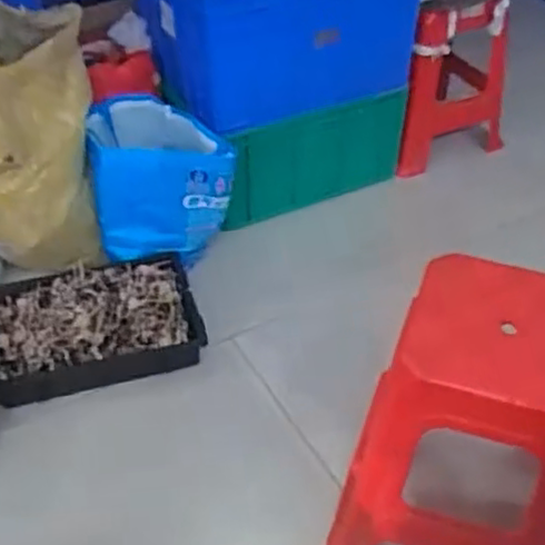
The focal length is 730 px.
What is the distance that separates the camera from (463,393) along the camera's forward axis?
972 mm

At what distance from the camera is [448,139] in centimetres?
215.7

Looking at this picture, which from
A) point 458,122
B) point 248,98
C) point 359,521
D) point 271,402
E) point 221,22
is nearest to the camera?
point 359,521

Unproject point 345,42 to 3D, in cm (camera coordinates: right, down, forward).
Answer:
(17.3, -54.1, 174.8)

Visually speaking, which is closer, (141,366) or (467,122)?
(141,366)

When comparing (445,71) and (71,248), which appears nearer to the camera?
(71,248)

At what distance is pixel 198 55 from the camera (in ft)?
5.980

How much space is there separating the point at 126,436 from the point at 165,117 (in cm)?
72.5

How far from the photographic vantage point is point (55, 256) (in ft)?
5.694

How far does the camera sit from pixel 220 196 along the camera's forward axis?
1.661 m

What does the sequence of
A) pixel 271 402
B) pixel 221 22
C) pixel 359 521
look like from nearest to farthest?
pixel 359 521 < pixel 271 402 < pixel 221 22

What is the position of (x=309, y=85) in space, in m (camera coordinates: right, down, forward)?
(0.094, -0.464, 1.835)

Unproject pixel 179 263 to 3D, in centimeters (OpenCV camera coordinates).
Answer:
(-21.0, -2.0, 166.6)

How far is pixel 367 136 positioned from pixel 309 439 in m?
0.921

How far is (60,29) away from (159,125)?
30.7 cm

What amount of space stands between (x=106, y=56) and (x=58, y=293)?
0.604m

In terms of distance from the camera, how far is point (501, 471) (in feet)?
4.363

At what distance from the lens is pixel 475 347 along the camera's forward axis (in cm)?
102.8

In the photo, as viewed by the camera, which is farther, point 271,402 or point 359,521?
point 271,402

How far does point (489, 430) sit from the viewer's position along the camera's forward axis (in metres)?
0.966

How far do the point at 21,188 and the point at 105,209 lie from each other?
208 millimetres

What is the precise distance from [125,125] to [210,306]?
0.568m

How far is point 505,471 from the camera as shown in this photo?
4.358 ft
